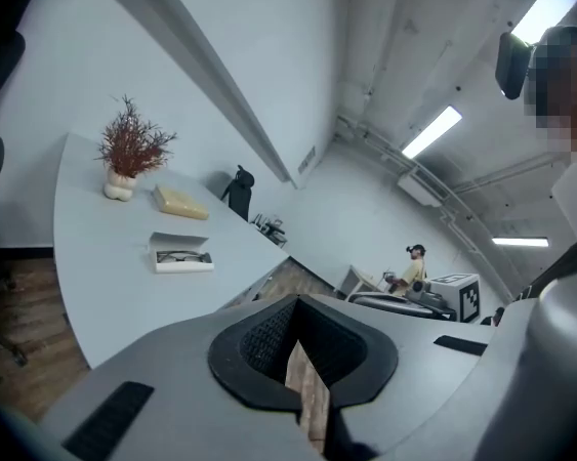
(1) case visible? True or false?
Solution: true
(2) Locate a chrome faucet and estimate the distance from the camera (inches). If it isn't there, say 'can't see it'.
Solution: can't see it
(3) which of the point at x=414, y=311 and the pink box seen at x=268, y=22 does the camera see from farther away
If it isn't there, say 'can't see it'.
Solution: can't see it
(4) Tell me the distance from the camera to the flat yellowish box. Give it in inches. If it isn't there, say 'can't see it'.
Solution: 21.3 inches
